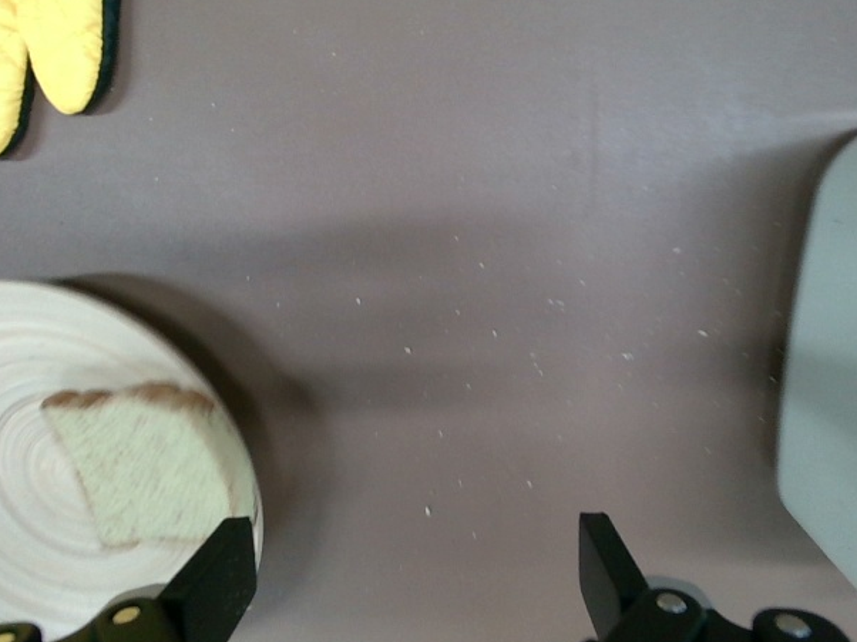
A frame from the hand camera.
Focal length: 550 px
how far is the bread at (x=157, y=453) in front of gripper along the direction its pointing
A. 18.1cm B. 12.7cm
A
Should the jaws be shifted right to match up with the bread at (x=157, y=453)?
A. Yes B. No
B
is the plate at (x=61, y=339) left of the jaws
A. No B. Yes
B
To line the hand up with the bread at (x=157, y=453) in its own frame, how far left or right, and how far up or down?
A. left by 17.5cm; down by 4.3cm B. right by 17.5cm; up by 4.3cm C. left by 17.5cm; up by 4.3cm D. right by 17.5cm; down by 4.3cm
A
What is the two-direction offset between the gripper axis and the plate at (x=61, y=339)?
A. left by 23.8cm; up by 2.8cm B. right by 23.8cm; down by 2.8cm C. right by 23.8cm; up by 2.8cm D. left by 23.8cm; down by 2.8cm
A
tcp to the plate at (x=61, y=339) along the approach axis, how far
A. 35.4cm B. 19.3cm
B
